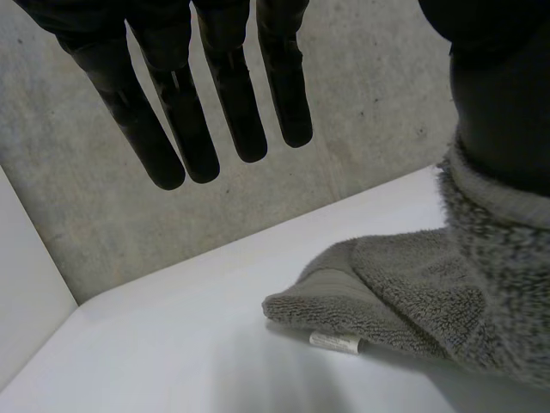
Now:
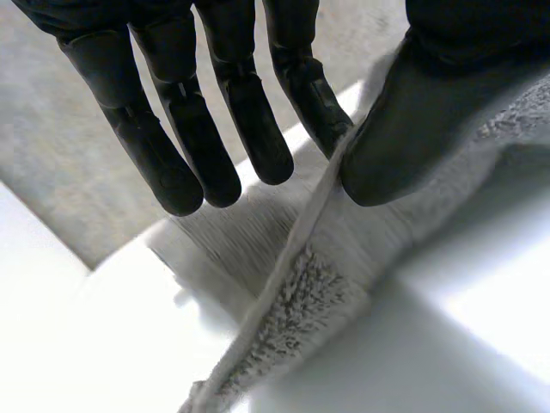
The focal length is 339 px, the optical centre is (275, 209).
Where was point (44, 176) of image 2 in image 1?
[61, 206]
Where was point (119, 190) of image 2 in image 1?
[125, 234]
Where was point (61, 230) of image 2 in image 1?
[62, 258]
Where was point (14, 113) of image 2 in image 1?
[52, 144]
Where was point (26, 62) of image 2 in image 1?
[76, 103]
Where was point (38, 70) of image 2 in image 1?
[84, 112]
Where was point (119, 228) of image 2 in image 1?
[116, 269]
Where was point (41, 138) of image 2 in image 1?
[69, 171]
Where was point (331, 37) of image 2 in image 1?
[365, 136]
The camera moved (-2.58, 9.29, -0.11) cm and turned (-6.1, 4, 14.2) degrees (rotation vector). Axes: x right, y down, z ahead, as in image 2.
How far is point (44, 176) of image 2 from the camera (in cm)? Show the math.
Same point in image 1: (61, 206)
Lens distortion: small
Corrected for the turn = (61, 206) rotated by (6.1, -4, -14.2) degrees = (29, 227)
Parallax in y = 227 - 176 = 51 px
Pixels from centre = 227 - 209 = 18 px
Depth = (focal length × move down - pixels from centre × move ahead) / parallax = (339 × 9.29 - 18 × (-0.11)) / 51 = (3149.31 - (-1.98)) / 51 = 3151.29 / 51 = 61.8 cm
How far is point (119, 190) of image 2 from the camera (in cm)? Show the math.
Same point in image 1: (125, 234)
Lens distortion: small
Corrected for the turn = (125, 234) rotated by (6.1, -4, -14.2) degrees = (104, 238)
Parallax in y = 238 - 190 = 48 px
Pixels from centre = 238 - 209 = 29 px
Depth = (focal length × move down - pixels from centre × move ahead) / parallax = (339 × 9.29 - 29 × (-0.11)) / 48 = (3149.31 - (-3.19)) / 48 = 3152.5 / 48 = 65.7 cm
